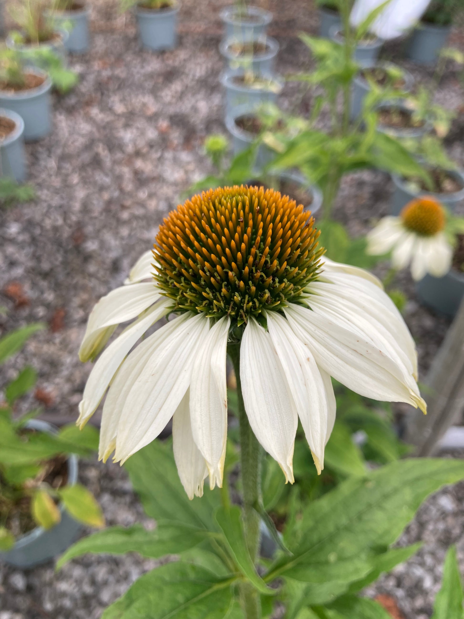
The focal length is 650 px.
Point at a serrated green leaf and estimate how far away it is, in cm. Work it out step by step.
Position in the image: (135, 541)
Edges: (61, 555), (206, 534)
Size in pixels = sqrt((206 - 61)^2 + (555 - 534)^2) = 147 px
Physical size: about 4.1 cm
Depth = focal length * physical size / size in pixels = 650 * 4.1 / 147 = 18.1 cm
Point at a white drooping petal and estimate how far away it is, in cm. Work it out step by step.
Position in the image: (211, 400)
Edges: (211, 488), (216, 322)
Size in pixels = sqrt((216 - 211)^2 + (488 - 322)^2) = 166 px
Physical size: about 3.5 cm
Depth = focal length * physical size / size in pixels = 650 * 3.5 / 166 = 13.7 cm
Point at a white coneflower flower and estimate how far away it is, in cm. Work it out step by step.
Position in the image: (254, 305)
Edges: (91, 374), (390, 300)
Size in pixels = sqrt((390 - 91)^2 + (374 - 300)^2) = 308 px
Physical size: about 7.1 cm
Depth = focal length * physical size / size in pixels = 650 * 7.1 / 308 = 15.0 cm
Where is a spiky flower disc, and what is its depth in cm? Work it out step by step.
Position in the image: (236, 252)
Edges: (159, 263), (317, 240)
Size in pixels = sqrt((317 - 159)^2 + (263 - 240)^2) = 160 px
Physical size: about 3.9 cm
Depth = focal length * physical size / size in pixels = 650 * 3.9 / 160 = 15.8 cm
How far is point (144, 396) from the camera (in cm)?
14.2
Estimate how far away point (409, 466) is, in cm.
18.4
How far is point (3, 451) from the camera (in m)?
0.229
